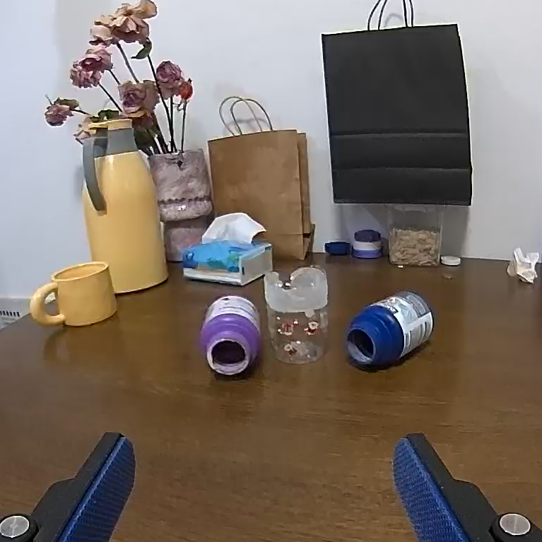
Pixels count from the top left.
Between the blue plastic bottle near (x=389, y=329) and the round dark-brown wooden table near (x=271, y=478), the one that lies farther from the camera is the blue plastic bottle.
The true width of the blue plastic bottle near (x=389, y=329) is 7cm.
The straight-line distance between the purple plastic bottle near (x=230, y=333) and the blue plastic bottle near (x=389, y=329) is 16cm.
